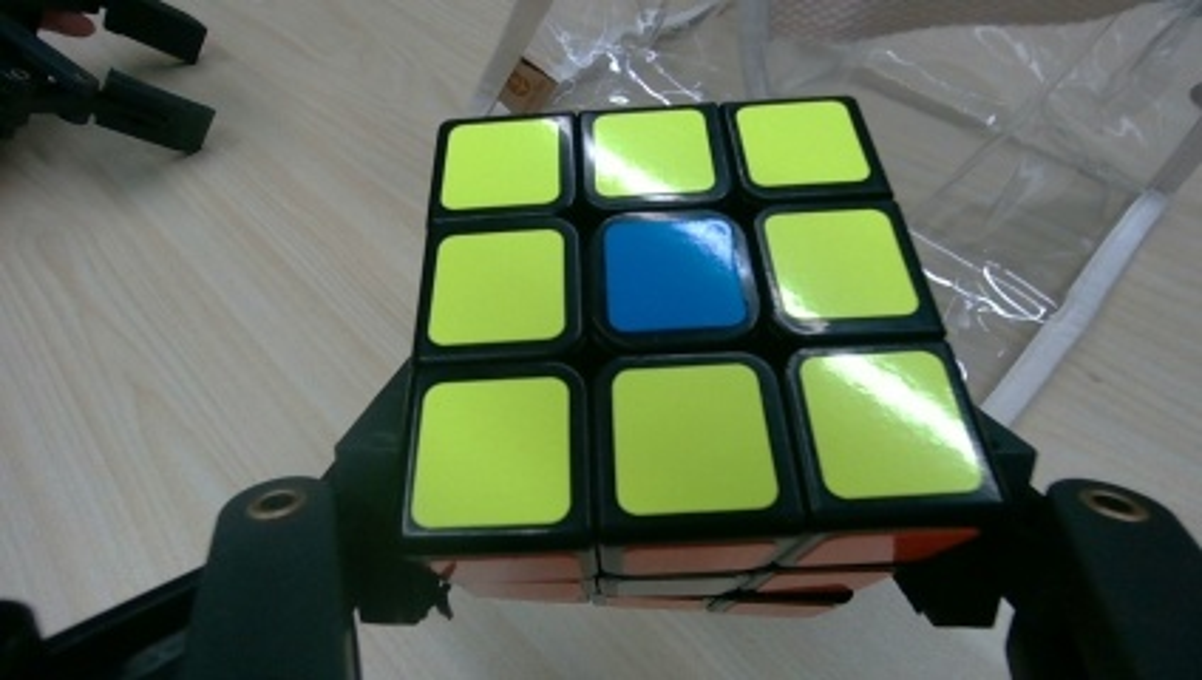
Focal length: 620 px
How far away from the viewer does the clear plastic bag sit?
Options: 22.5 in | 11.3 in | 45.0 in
11.3 in
